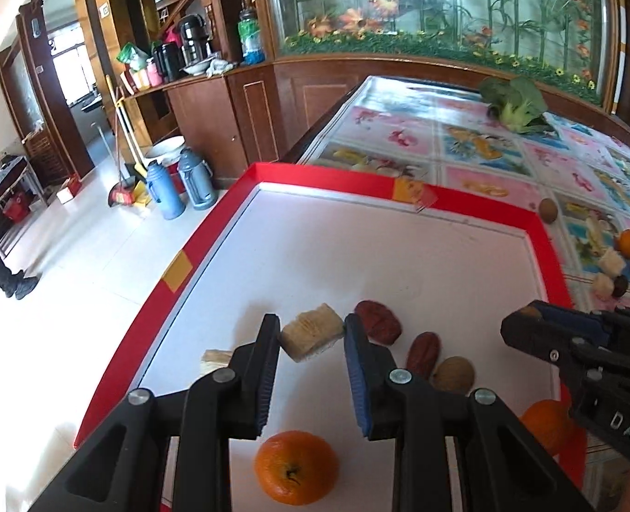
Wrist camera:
The brown round fruit at column 454, row 375 nearer to the lens than the green leafy vegetable at column 516, row 103? Yes.
Need to know if the pale tan fruit chunk at column 311, row 334 is further from the camera than the spot at column 501, row 52. No.
How far away does the spot at column 268, row 390 sit from the point where this was shot? Roughly is fine. 8 centimeters.
How far into the scene is the spot at column 161, row 127, counting from the camera? Roughly is fine. 164 centimeters.
Let me know the depth of the spot at column 428, row 275. Roughly is fine. 18 centimeters.
I'd like to know the distance between the spot at column 526, row 378 and the green leafy vegetable at column 516, row 103. Roughly is fine. 43 centimeters.
Find the real distance, not the image one, between the pale tan fruit chunk at column 311, row 334 and the spot at column 120, row 137. Roughly is fine. 218 centimeters.
